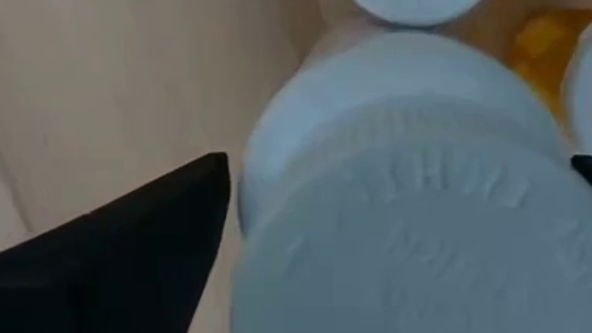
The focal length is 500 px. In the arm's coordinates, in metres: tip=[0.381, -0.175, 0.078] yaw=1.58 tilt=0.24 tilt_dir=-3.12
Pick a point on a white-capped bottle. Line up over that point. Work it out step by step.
White-capped bottle: at (437, 262)
Spot straight below the gripper: (408, 182)
Offset right in the image ≈ -0.001 m
Offset up in the image ≈ 0.006 m (measured in the arm's xy plane; from this camera angle, the point appears below the landing spot)
Image right, in the arm's axes = (cos(yaw), sin(yaw)) = (cos(1.58), sin(1.58)) = (-0.009, 1.000)
Image up, in the arm's axes = (-sin(yaw), cos(yaw)) = (-1.000, -0.009)
Move = offset right × image right + offset up × image up = -0.001 × (-0.009, 1.000) + 0.006 × (-1.000, -0.009) = (-0.006, -0.001) m
New position = tip + move = (0.381, -0.175) + (-0.006, -0.001) = (0.375, -0.176) m
Distance to move = √((-0.006)² + (-0.001)²) = 0.006 m
Lined up to begin with (within 0.02 m)? 0.006 < 0.02, so yes
